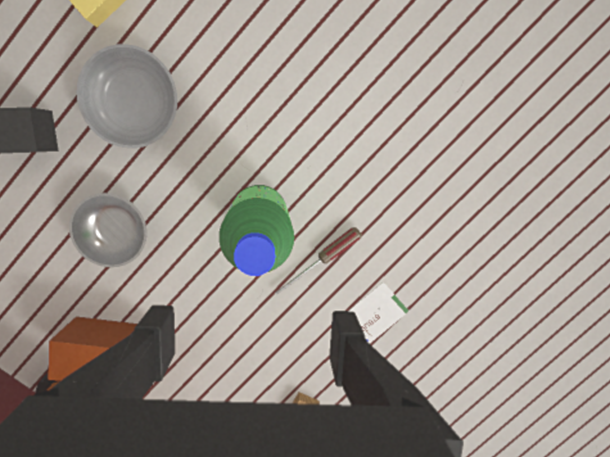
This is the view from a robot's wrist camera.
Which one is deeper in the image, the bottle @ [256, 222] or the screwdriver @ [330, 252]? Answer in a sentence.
Comparing the screwdriver @ [330, 252] with the bottle @ [256, 222], the object at greater depth is the screwdriver.
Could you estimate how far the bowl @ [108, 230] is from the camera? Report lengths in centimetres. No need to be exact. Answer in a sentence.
The camera is separated from the bowl @ [108, 230] by 44 cm.
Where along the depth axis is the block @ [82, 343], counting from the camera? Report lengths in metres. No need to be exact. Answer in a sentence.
Along the camera's viewing axis, the block @ [82, 343] is 0.41 m out.
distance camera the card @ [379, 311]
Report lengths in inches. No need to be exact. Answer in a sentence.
The card @ [379, 311] lies at roughly 20 in from the camera.
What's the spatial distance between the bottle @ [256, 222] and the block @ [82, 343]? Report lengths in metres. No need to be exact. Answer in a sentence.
The Euclidean distance from the bottle @ [256, 222] to the block @ [82, 343] measures 0.27 m.
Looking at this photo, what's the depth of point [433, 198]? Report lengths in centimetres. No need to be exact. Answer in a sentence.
The camera is separated from point [433, 198] by 47 cm.
